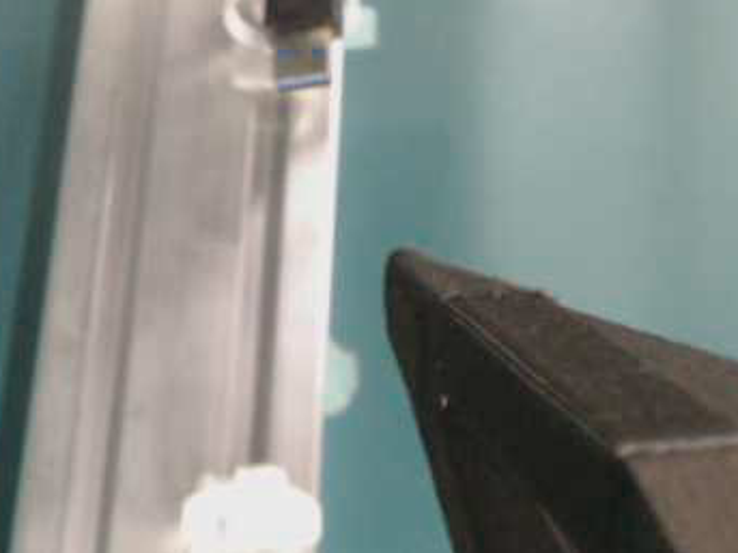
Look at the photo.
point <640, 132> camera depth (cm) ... 34.4
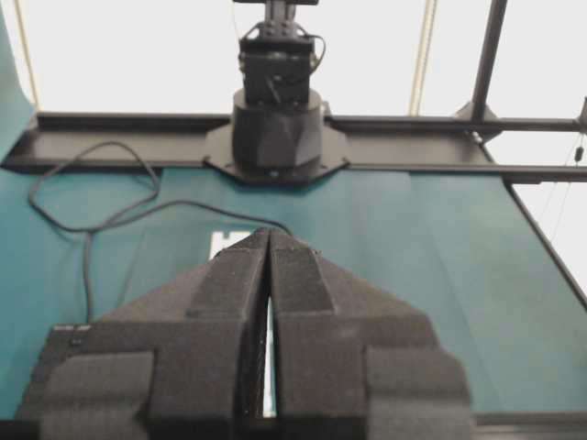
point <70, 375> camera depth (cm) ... 7.6
